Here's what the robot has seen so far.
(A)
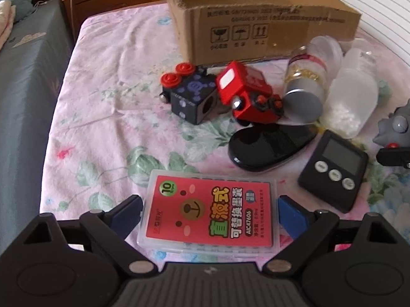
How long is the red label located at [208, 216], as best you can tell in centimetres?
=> ~7.4cm.
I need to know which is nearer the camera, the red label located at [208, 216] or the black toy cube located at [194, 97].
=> The red label.
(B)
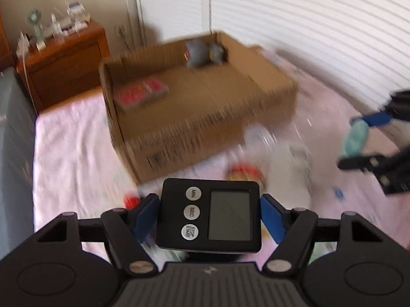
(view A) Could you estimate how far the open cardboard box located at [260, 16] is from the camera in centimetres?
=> ~22.2cm.
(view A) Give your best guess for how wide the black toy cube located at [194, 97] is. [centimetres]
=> ~5.2cm.
